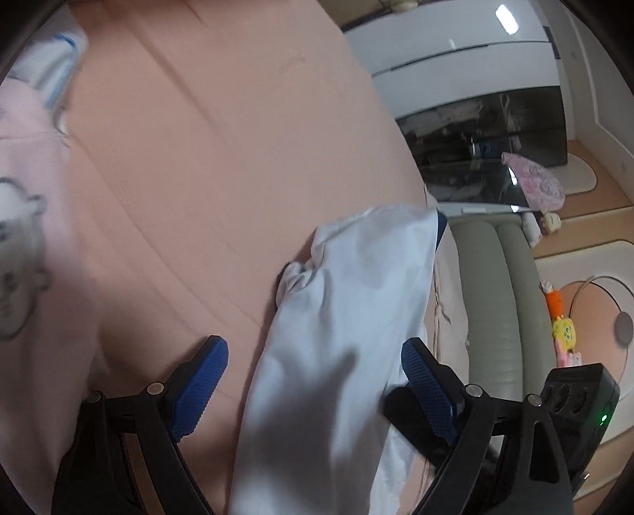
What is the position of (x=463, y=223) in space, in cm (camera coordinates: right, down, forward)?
(94.0, -30.0, 132.2)

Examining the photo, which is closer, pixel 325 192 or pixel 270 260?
pixel 270 260

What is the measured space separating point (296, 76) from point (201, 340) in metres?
0.35

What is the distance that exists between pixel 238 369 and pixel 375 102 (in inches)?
34.01

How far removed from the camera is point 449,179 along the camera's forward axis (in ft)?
6.21

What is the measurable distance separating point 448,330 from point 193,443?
772 mm

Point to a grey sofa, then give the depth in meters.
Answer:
(499, 301), 0.966 meters

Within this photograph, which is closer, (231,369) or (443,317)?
(231,369)

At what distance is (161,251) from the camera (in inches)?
4.46

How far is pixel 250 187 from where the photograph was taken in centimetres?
17.6

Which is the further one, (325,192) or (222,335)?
(325,192)

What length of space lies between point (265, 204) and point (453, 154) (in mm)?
2159

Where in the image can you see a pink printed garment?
(28, 246)

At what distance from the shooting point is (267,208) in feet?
0.62

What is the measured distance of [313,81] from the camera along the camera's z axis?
1.011ft

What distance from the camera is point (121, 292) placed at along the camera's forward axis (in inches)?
3.61

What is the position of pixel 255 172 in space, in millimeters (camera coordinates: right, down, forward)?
(-47, -78, 182)

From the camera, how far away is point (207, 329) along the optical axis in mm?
130

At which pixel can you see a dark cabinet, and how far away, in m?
(484, 139), 1.457 m

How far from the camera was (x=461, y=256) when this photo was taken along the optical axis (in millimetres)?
1213
